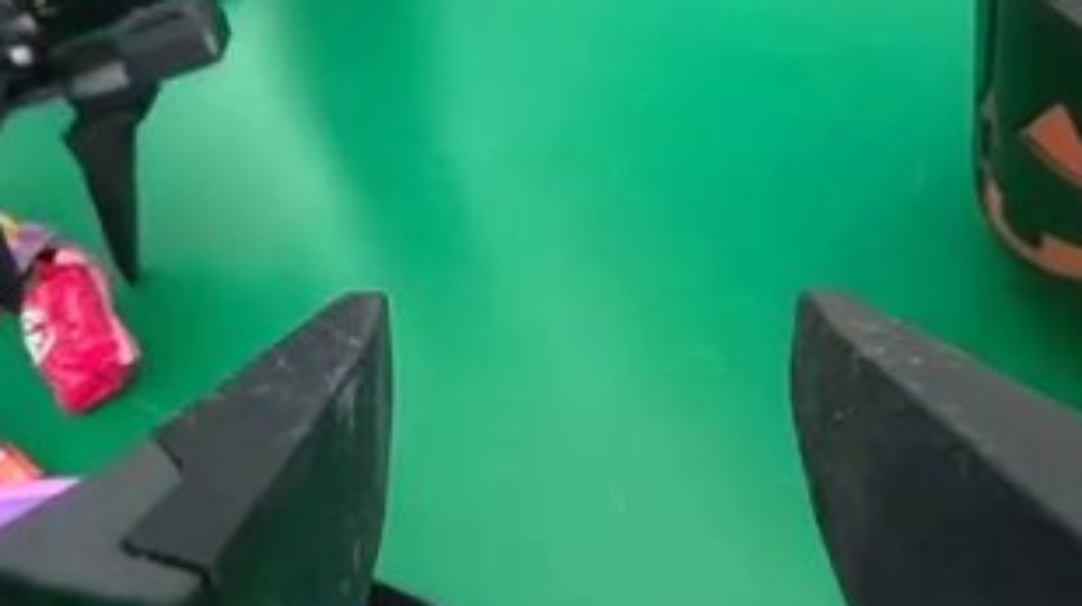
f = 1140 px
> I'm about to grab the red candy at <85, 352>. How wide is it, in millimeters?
around 34mm
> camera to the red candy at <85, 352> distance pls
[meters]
around 0.411m
